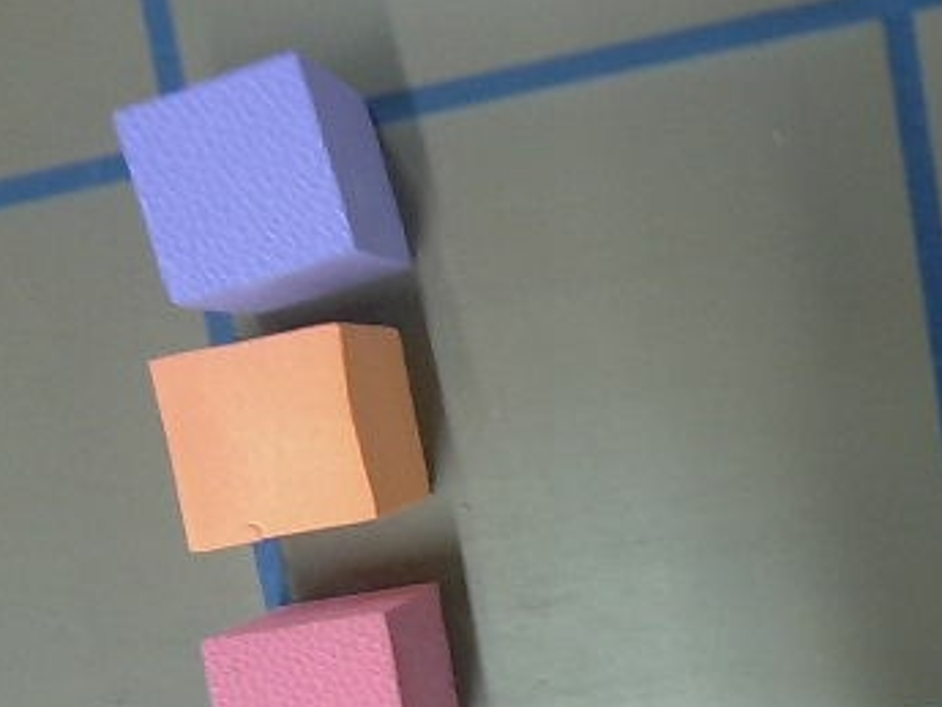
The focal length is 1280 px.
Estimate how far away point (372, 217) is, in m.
0.403
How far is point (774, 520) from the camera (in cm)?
43.8
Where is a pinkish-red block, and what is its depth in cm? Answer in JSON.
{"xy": [334, 702], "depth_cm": 40.0}
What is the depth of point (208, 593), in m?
0.465
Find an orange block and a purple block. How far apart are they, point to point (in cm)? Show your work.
Orange block: pixel (293, 424), depth ≈ 38.8 cm
Purple block: pixel (255, 165), depth ≈ 37.5 cm
Gap in the image plane ≈ 7.5 cm
Depth gap = 38.8 - 37.5 = 1.3 cm
Total distance = √(gap in the image plane² + depth gap²) = √(7.5² + 1.3²) = 7.6 cm
